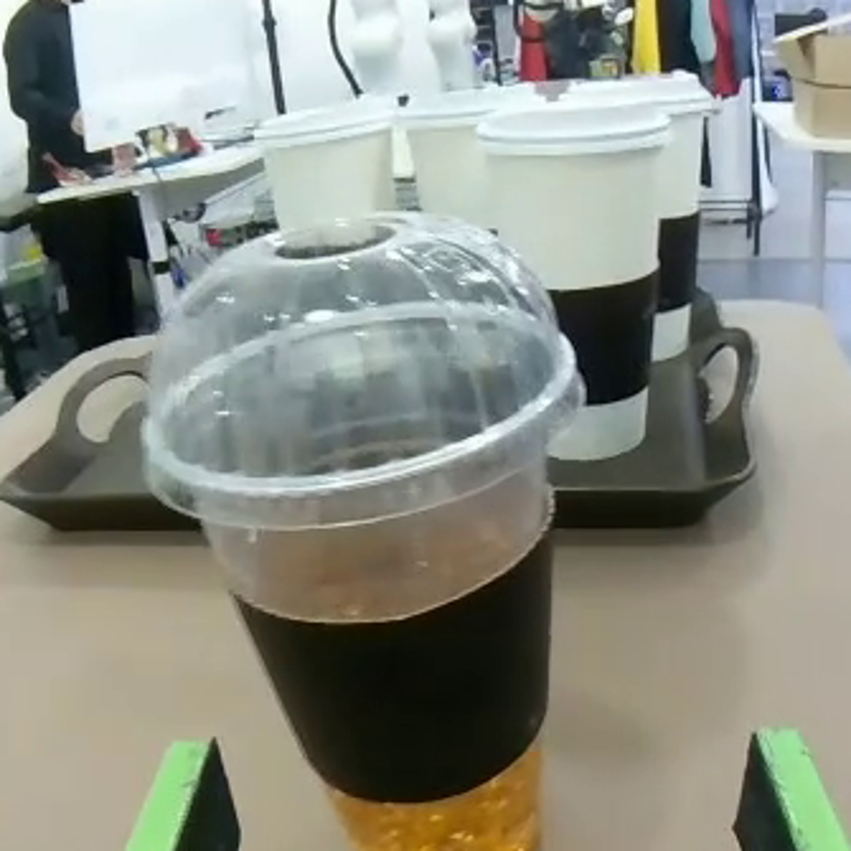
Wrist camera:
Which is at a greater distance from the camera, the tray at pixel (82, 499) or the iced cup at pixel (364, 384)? tray
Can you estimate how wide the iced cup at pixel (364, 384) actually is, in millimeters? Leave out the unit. 74
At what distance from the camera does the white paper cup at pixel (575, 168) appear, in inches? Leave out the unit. 14.6
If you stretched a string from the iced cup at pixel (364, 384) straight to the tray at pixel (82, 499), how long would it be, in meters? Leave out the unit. 0.321
